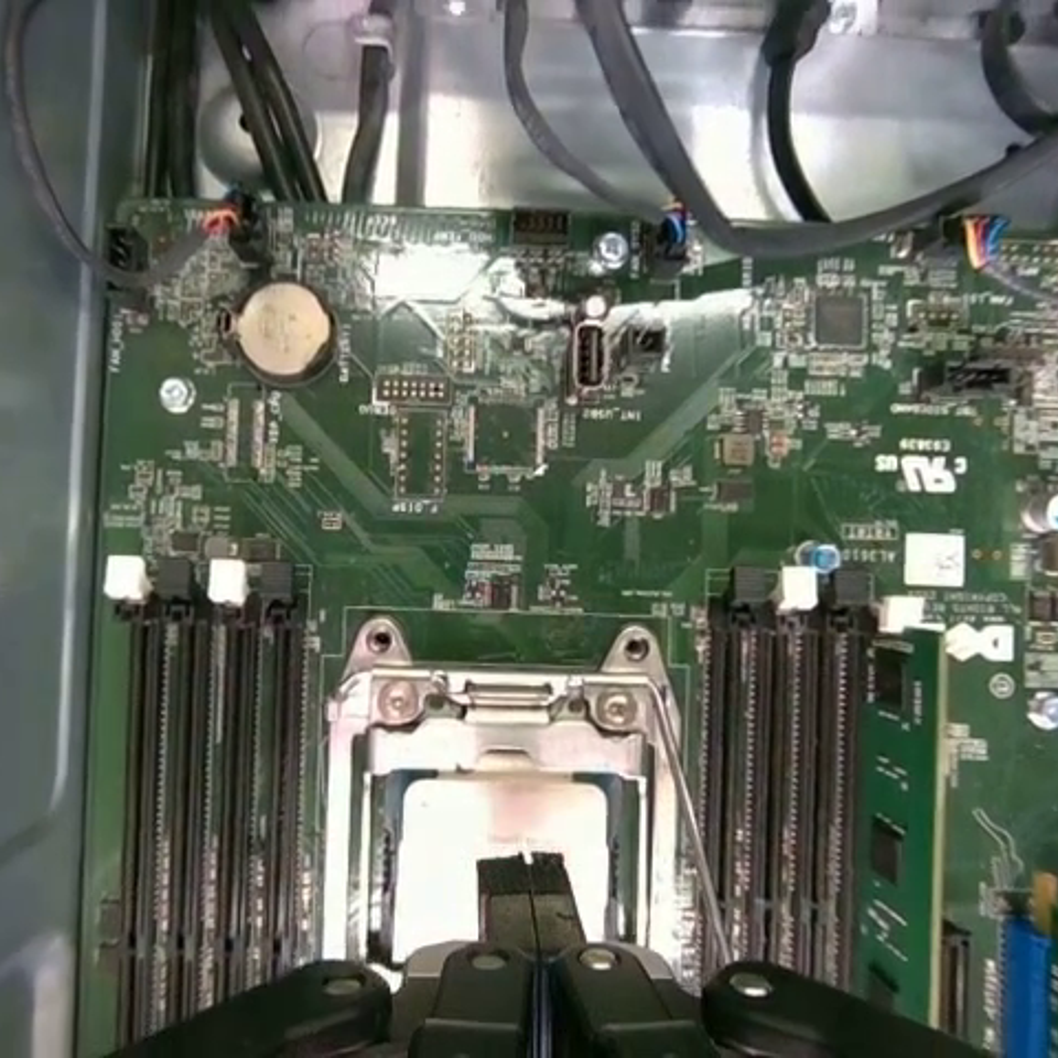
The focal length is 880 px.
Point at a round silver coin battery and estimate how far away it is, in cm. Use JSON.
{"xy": [278, 333], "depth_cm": 18.6}
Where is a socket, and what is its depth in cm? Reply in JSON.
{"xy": [501, 770], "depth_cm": 18.4}
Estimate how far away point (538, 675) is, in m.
0.19
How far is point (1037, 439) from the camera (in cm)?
19.4
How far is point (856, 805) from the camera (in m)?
0.19
